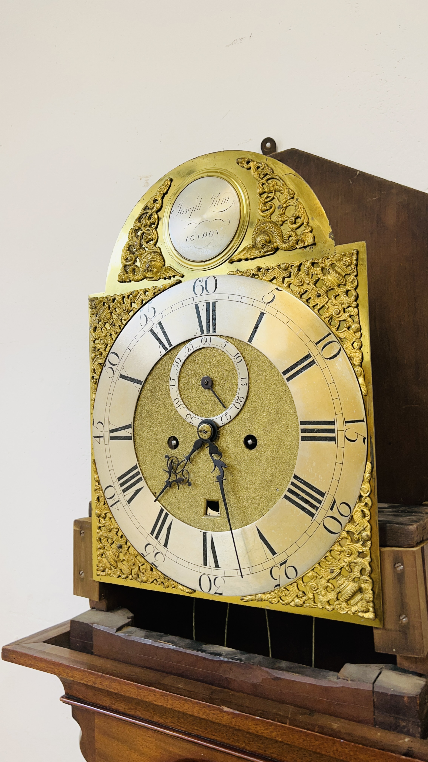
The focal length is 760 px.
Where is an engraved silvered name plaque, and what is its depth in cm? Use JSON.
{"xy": [204, 219], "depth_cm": 70.2}
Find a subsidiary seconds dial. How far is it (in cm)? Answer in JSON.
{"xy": [239, 372], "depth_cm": 66.6}
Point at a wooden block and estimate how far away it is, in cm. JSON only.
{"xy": [233, 669], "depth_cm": 64.1}
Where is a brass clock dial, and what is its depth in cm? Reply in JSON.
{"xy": [251, 453], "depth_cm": 65.7}
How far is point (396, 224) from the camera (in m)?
0.776
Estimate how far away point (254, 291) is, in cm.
66.5
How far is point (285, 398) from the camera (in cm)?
64.6
